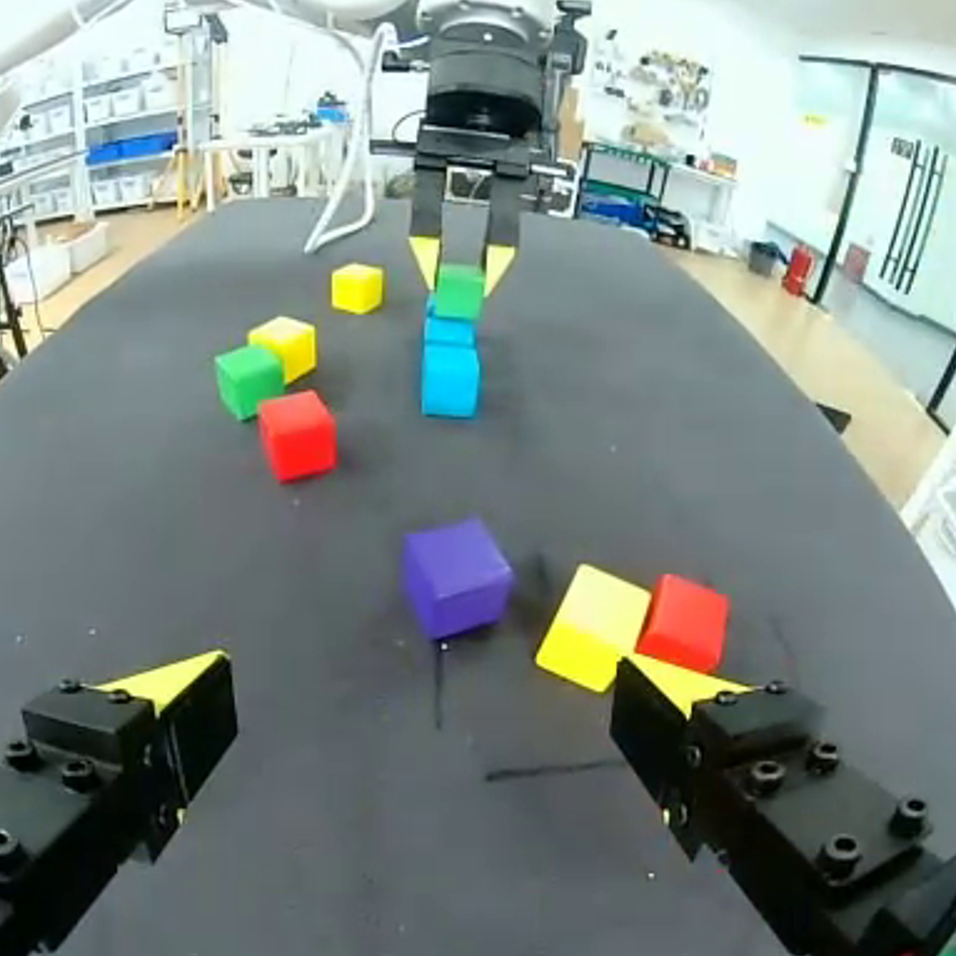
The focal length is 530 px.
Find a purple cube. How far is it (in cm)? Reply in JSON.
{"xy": [458, 570], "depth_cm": 18.1}
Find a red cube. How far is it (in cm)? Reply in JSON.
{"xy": [295, 425], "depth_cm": 23.5}
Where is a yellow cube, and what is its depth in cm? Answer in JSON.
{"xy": [595, 630], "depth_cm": 16.6}
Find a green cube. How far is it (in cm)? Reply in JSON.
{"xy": [245, 370], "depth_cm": 26.9}
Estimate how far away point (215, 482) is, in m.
0.244
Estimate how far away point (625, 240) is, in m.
0.705
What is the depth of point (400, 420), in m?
0.297
